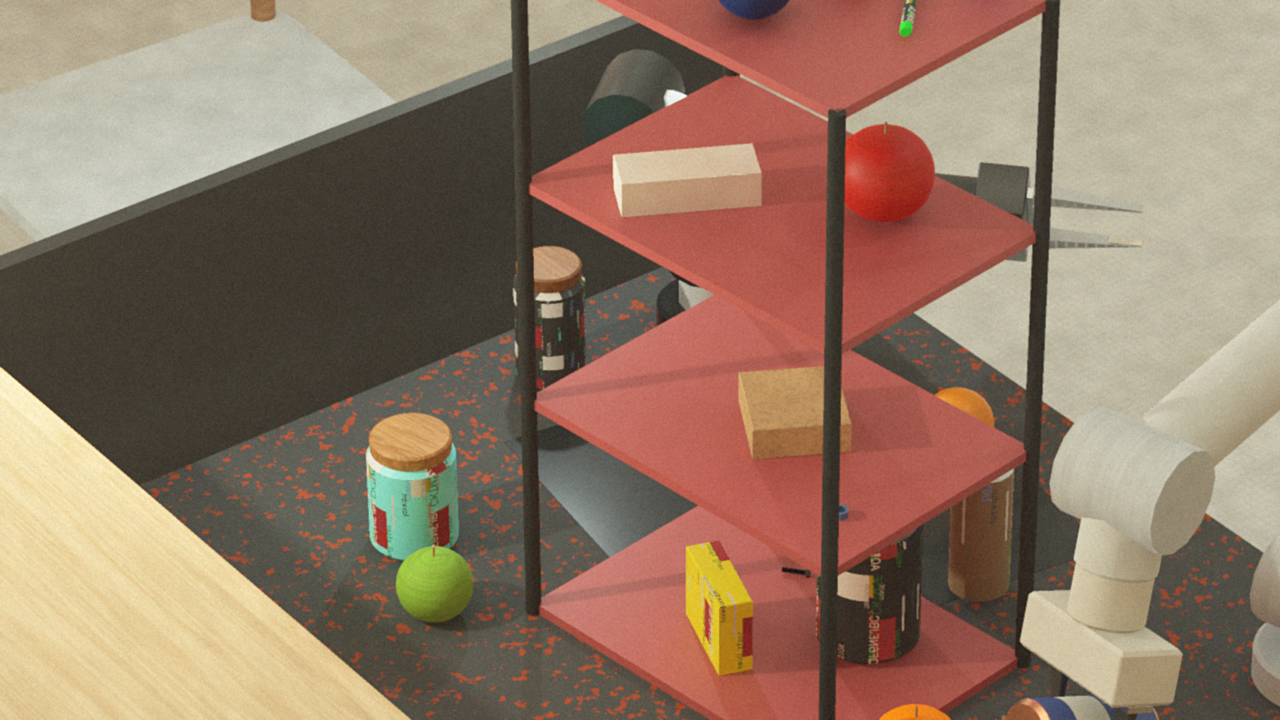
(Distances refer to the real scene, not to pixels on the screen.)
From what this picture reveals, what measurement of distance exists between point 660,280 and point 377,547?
505 mm

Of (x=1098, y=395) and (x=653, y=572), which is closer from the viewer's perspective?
(x=653, y=572)

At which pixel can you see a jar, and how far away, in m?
(411, 485), 4.402 m

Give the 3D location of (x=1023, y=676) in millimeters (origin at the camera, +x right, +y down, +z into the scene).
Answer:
(326, 269, 4312)

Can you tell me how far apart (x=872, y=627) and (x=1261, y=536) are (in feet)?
4.495

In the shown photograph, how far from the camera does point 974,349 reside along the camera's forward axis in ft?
19.260

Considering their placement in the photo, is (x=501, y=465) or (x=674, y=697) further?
(x=501, y=465)

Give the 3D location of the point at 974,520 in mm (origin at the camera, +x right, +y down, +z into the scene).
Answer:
(286, 137, 4345)

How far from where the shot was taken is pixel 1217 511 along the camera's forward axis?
18.379 feet

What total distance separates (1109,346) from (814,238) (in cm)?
184.8

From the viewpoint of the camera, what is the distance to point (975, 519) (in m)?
4.344

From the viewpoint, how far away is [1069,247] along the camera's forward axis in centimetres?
464.1

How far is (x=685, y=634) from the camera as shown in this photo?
4348mm

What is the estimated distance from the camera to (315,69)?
550.7cm

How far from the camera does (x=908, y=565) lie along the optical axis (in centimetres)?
426.1

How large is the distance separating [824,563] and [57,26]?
2.673 metres

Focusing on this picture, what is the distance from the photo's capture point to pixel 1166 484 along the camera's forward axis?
387.6cm

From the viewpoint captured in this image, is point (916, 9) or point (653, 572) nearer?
point (916, 9)
